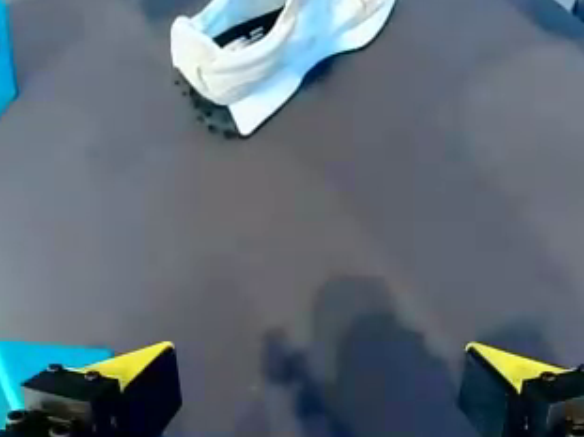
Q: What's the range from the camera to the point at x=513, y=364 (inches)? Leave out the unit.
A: 3.2
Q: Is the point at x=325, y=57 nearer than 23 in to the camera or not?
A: Yes.
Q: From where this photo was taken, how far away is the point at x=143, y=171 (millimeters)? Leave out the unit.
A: 385
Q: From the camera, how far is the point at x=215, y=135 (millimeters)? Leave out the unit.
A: 381
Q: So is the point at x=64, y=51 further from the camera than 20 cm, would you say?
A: Yes.
